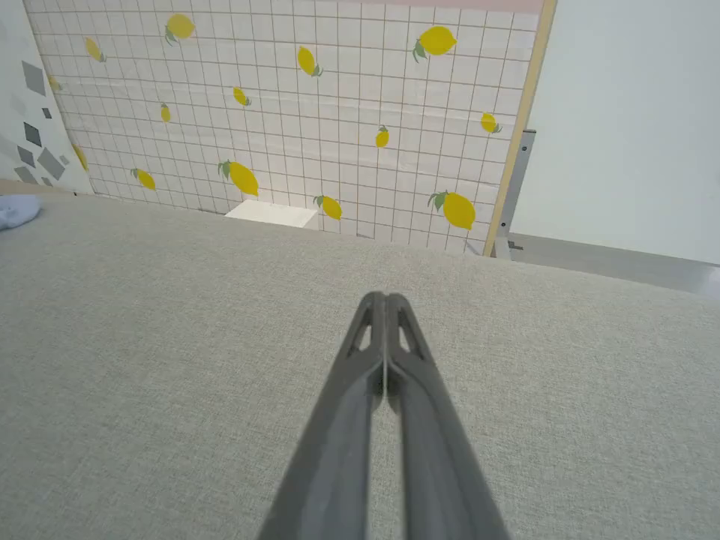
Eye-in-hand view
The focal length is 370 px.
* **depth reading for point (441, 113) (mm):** 812
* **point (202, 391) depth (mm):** 260
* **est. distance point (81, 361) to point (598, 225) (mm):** 1185
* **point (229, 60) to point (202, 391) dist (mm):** 866
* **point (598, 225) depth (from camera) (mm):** 1029
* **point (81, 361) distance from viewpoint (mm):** 278
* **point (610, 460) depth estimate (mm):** 224
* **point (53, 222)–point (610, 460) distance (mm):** 628
